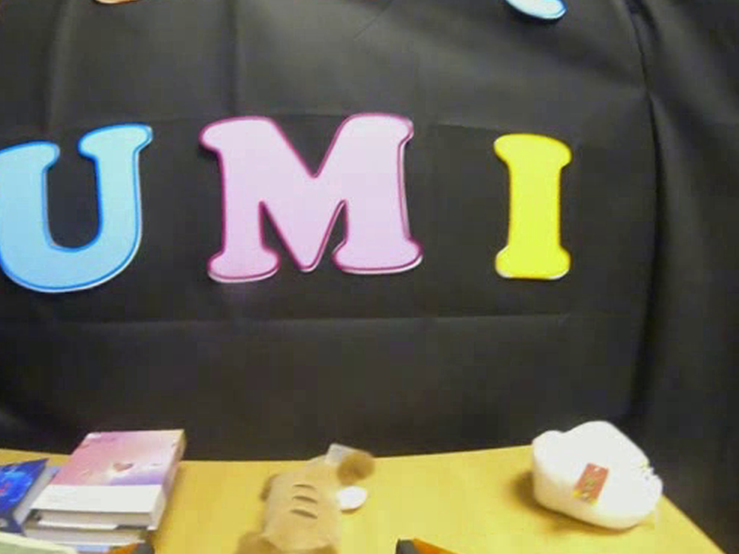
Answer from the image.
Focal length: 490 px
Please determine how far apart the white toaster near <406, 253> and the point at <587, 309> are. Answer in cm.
I can't answer that: there isn't a white toaster in the photo.
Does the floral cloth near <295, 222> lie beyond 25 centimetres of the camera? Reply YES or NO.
I don't see the floral cloth anywhere in the frame.
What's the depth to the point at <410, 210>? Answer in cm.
~84.1 centimetres
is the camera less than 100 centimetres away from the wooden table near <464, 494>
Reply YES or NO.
YES
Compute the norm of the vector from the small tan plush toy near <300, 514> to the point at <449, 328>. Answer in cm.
~47.6 centimetres
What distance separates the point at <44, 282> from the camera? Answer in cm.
~74.2 centimetres
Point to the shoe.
I don't see a shoe.
